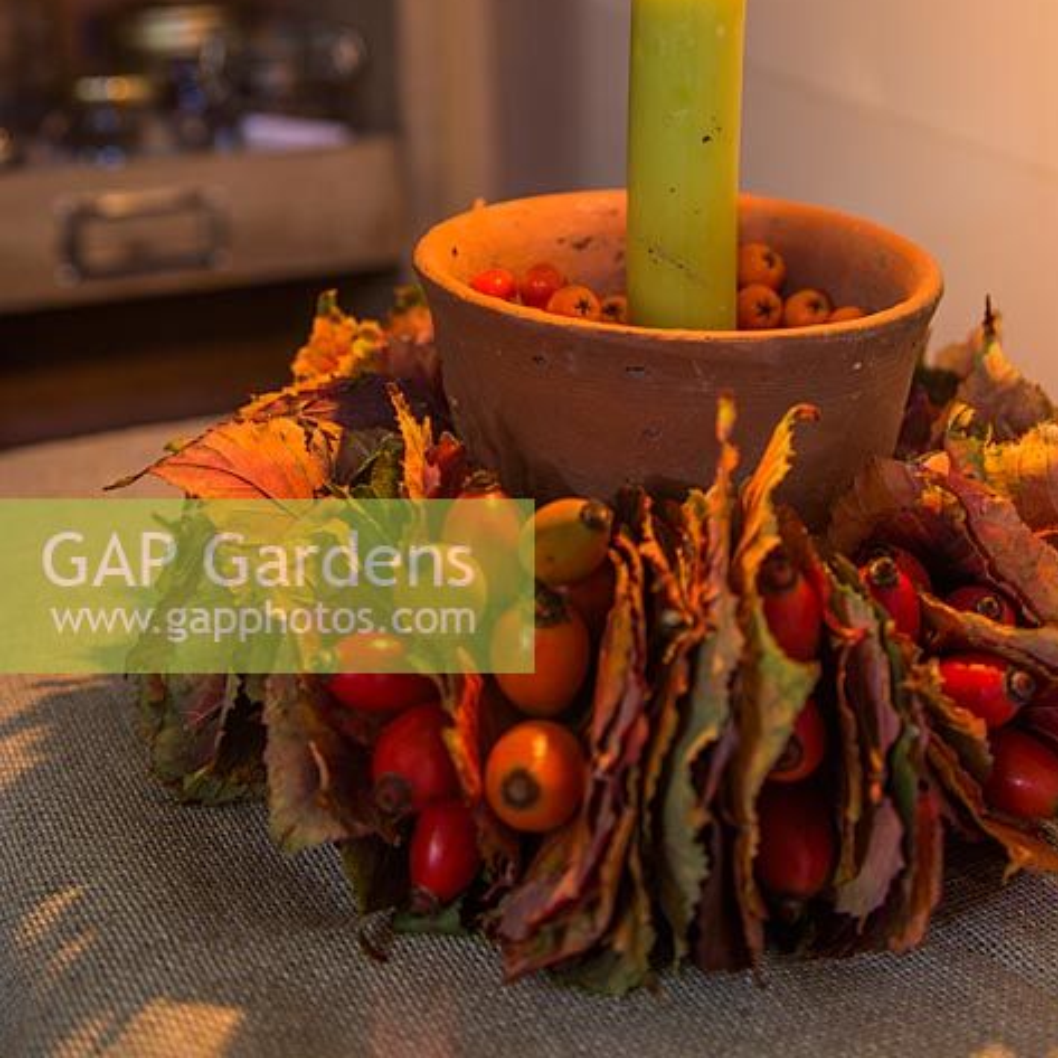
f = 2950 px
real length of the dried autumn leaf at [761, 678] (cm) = 10.0
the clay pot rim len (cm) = 11.0
